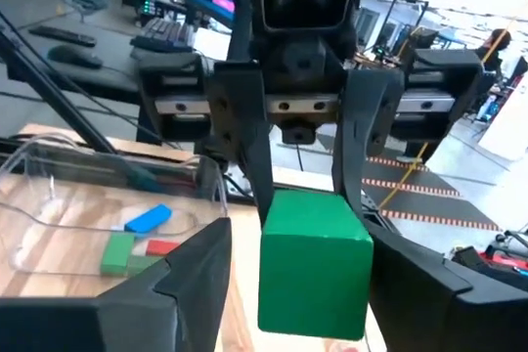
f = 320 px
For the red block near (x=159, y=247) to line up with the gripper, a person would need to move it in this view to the right.
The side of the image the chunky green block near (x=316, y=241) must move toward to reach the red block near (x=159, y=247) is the left.
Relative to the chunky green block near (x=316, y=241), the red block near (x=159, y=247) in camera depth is farther.
